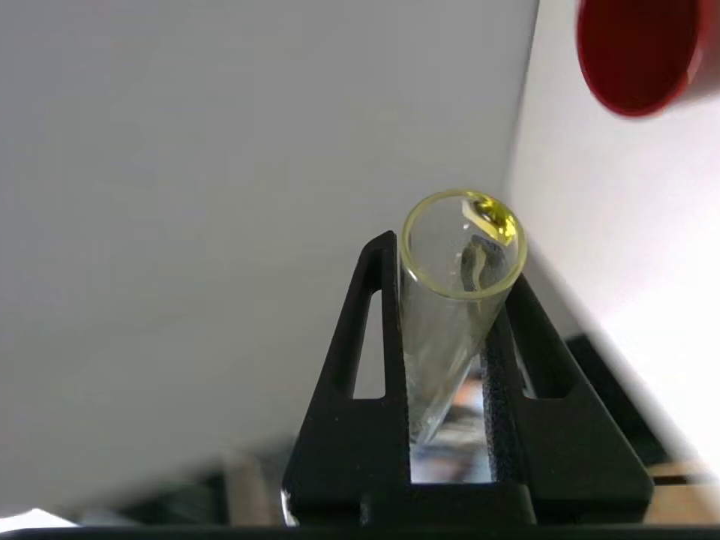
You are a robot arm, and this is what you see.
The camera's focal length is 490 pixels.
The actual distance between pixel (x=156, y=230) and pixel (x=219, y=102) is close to 15.3 centimeters.
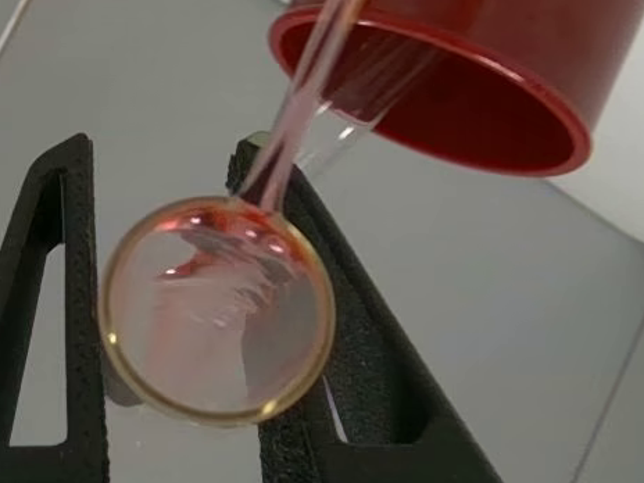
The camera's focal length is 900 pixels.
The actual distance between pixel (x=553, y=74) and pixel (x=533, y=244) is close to 35.8 centimeters.
